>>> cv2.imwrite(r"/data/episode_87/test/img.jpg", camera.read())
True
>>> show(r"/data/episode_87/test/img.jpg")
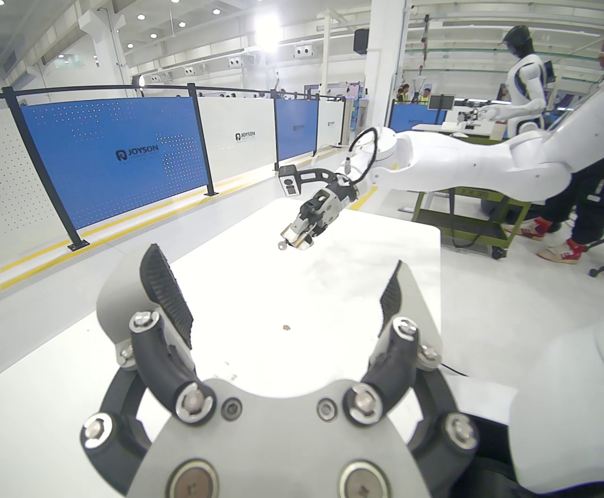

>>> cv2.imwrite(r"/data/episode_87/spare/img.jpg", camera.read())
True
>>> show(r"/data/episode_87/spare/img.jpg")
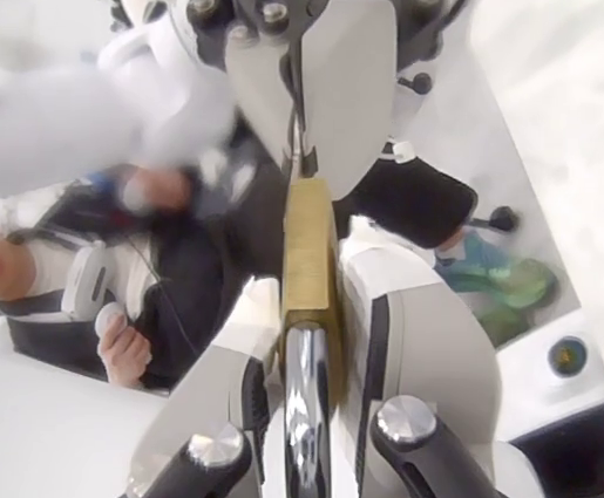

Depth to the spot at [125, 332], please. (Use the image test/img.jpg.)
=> It's about 0.08 m away.
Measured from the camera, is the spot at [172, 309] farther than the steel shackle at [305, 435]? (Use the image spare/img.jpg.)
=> yes
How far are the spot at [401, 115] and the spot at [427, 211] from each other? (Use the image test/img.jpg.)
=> They're about 3.90 m apart.
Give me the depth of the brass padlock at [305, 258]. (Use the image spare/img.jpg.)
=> Somewhere near 0.11 m.
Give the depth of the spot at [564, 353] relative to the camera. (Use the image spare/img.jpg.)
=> About 0.63 m from the camera.
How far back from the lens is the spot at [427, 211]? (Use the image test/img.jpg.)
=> Somewhere near 1.84 m.
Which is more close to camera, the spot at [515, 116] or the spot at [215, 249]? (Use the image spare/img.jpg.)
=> The spot at [515, 116], I think.
